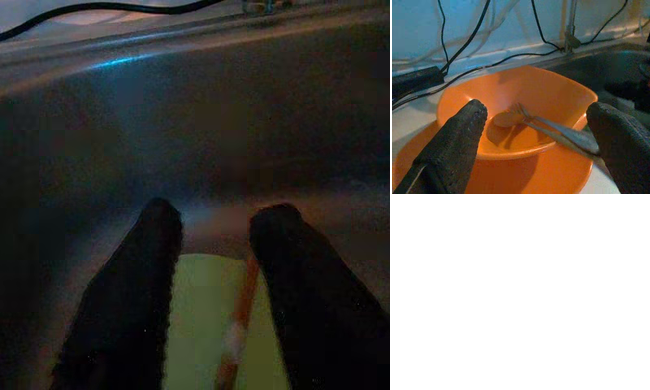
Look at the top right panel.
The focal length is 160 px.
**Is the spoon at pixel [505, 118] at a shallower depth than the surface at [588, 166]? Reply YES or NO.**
NO

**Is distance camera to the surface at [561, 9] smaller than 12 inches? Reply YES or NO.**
NO

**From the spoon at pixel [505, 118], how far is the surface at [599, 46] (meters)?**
Around 0.512 meters

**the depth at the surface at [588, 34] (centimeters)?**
Around 62.5 centimeters

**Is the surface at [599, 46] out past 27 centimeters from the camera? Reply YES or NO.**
YES

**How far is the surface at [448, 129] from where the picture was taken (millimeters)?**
Around 70 millimeters

